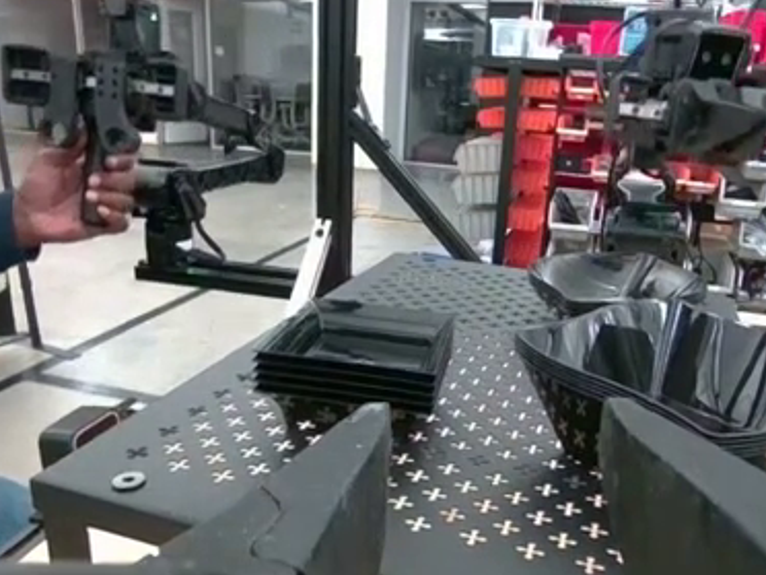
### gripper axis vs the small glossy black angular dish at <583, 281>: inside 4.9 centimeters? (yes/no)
no

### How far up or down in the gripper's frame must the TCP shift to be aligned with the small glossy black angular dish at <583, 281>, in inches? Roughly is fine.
down: 3 inches

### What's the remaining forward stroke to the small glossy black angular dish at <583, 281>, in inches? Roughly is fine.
approx. 13 inches

